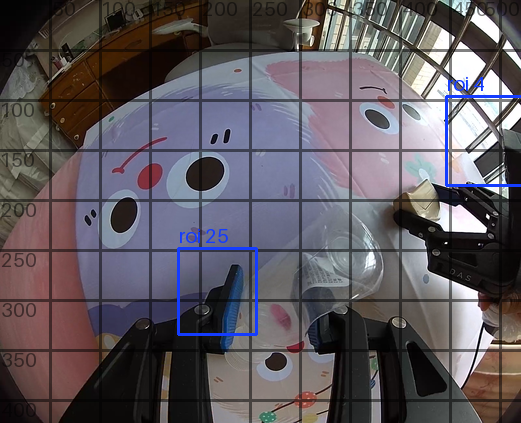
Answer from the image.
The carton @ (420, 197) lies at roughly 16 cm from the camera.
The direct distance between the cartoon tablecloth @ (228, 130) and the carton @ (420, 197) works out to 22 cm.
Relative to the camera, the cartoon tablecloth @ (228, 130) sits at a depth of 21 cm.
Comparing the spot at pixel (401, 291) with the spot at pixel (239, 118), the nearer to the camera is the spot at pixel (401, 291).
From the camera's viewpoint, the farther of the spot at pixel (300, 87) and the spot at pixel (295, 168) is the spot at pixel (300, 87).
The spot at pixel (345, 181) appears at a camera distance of 19 cm.
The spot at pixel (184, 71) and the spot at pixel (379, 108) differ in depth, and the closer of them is the spot at pixel (379, 108).
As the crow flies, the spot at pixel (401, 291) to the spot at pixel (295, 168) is 16 cm.
